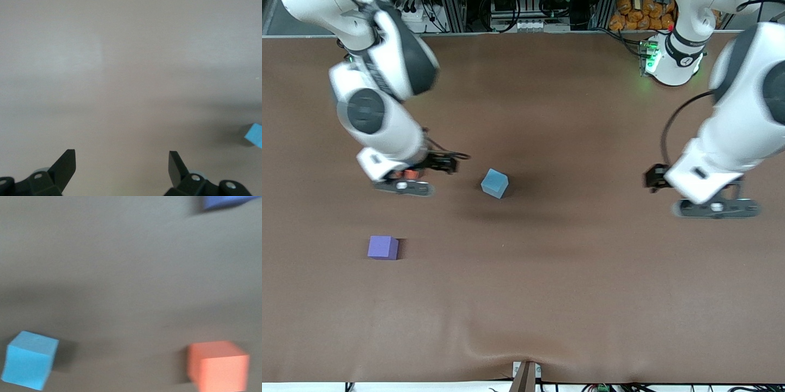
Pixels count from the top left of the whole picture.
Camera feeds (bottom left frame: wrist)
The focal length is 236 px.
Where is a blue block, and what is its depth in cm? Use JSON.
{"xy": [30, 359], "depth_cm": 31.9}
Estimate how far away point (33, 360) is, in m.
0.319
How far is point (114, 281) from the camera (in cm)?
36.2
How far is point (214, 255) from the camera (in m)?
0.352
